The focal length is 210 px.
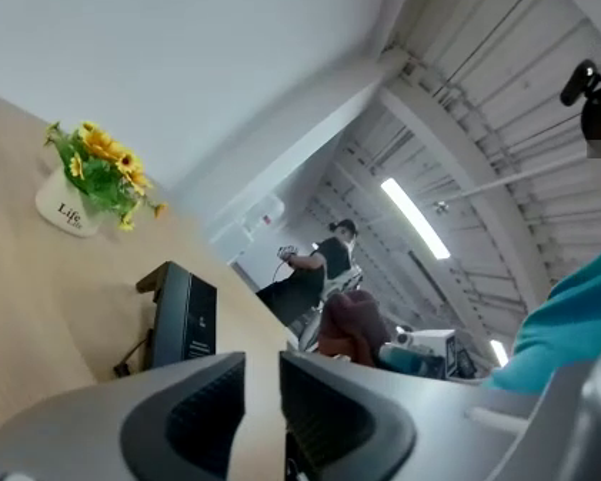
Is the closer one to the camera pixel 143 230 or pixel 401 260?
pixel 143 230

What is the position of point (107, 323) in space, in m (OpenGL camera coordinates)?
(-0.252, -0.111, -0.205)

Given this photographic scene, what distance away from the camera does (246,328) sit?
0.610 metres

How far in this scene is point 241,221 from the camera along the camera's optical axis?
2.008 meters

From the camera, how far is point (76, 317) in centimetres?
16.5

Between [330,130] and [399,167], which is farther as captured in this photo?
[399,167]

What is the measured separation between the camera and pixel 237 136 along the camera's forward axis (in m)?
1.264

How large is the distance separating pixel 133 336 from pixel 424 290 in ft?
17.011

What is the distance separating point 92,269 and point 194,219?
115.0 centimetres

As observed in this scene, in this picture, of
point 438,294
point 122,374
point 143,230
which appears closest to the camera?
point 122,374

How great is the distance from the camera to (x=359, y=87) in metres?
1.456

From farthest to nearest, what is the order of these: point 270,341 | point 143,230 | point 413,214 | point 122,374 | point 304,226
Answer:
point 304,226 → point 413,214 → point 270,341 → point 143,230 → point 122,374

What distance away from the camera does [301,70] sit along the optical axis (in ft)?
3.794

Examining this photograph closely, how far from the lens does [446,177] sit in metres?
2.329

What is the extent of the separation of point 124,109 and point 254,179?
2.930 feet

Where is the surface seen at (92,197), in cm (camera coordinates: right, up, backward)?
(-28.8, 6.5, -21.5)

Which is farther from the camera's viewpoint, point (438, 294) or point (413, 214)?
point (438, 294)

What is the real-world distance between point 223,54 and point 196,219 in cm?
96.4

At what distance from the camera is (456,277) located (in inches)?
138.67

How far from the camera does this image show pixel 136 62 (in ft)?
1.407

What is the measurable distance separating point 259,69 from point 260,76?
0.051m

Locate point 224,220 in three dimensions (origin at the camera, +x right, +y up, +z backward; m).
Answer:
(-0.555, 0.153, -1.524)

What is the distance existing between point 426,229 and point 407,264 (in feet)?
7.136
